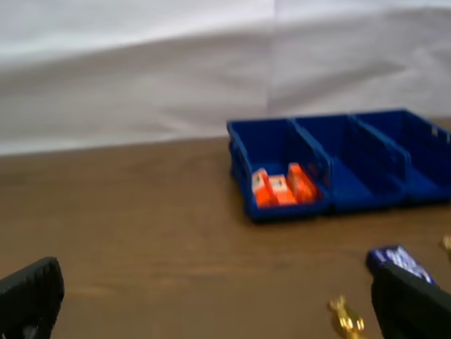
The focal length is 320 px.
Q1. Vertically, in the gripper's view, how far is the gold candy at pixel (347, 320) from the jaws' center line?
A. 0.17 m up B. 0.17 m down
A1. B

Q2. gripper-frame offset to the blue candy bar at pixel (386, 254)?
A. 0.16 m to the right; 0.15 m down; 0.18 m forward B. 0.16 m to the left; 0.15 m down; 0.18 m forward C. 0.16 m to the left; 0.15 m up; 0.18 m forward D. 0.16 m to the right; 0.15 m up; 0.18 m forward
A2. A

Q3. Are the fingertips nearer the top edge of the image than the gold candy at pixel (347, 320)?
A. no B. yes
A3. B

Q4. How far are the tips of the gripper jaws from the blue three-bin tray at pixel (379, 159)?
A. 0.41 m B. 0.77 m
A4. A

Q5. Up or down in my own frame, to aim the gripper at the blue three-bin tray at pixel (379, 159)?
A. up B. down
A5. B

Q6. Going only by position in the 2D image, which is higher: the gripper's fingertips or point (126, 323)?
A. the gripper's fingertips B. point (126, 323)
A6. A

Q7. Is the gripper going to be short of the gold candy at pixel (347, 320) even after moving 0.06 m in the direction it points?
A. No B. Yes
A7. B

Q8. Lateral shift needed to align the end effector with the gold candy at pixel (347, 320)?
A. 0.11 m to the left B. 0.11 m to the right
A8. B

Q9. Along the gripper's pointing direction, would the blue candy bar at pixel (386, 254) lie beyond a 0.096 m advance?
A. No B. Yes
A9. B

